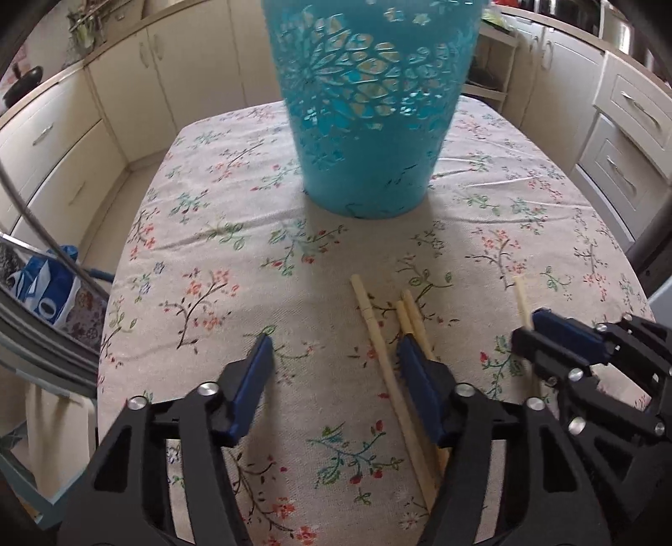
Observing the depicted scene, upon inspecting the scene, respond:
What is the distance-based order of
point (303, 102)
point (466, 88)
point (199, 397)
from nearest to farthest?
1. point (199, 397)
2. point (303, 102)
3. point (466, 88)

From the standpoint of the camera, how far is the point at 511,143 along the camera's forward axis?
25.3cm

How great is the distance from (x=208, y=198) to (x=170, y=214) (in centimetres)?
3.8

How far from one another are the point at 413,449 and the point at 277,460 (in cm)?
6.3

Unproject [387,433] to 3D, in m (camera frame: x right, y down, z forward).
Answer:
(0.025, 0.074, 0.102)

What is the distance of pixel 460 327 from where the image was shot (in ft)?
0.43

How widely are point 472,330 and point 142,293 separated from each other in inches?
8.34

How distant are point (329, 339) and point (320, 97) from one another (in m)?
0.12

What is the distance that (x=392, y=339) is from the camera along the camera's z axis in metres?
0.13

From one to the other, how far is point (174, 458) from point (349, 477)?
8.8cm

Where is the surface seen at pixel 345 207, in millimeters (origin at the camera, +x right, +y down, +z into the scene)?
(7, -45, 172)

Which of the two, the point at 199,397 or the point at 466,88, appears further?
the point at 466,88

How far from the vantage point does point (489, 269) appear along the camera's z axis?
15.1cm

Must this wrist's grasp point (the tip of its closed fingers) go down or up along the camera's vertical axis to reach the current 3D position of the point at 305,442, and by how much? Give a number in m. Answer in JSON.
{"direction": "down", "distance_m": 0.043}

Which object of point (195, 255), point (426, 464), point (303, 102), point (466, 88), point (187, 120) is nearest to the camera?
point (426, 464)

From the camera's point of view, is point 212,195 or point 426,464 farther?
point 212,195

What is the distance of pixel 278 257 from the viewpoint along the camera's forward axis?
0.521 ft

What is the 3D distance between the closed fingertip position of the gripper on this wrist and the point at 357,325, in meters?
0.01

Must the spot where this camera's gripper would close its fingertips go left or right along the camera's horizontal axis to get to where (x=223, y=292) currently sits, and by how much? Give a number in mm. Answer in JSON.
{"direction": "left", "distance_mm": 66}

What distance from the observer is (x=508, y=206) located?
18.7cm

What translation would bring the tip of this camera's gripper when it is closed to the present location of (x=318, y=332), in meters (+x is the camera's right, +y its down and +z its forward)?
(-0.008, -0.004, 0.001)

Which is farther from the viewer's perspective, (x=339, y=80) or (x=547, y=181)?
(x=547, y=181)

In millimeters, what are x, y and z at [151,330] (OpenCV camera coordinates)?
(-113, 36, 128)

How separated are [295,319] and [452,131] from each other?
11.24 inches

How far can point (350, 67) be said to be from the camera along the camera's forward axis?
8.7cm

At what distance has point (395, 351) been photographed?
0.410ft

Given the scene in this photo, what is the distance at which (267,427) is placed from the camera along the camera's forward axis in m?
0.10
